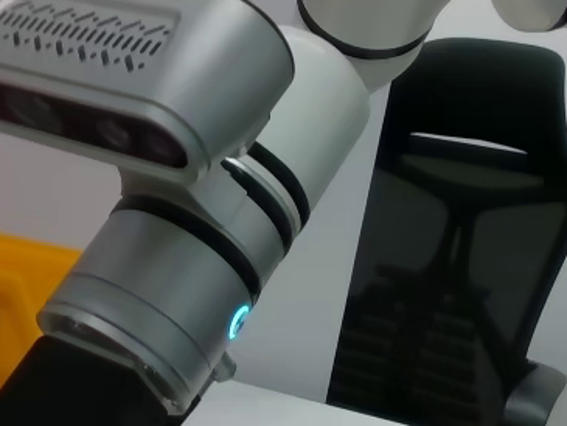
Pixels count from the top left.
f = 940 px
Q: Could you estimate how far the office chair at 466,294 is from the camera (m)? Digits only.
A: 1.75
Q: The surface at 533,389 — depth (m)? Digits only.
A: 1.36
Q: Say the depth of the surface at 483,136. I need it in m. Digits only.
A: 1.78
